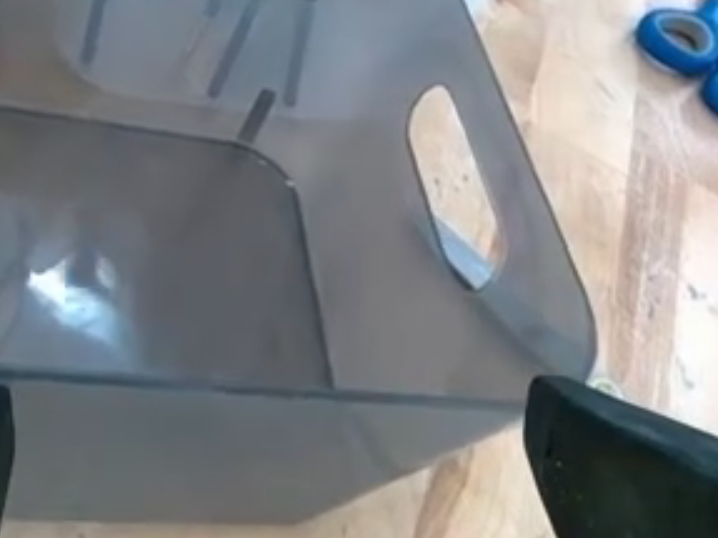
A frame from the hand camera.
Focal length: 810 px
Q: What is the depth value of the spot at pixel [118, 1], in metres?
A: 0.219
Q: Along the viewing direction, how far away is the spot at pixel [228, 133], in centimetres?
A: 26.7
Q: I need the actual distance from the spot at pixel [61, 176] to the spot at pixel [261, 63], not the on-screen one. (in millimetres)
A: 70
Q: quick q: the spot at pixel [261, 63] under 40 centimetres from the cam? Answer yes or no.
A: yes
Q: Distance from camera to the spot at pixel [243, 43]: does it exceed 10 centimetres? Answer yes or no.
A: yes
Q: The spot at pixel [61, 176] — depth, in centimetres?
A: 22.9
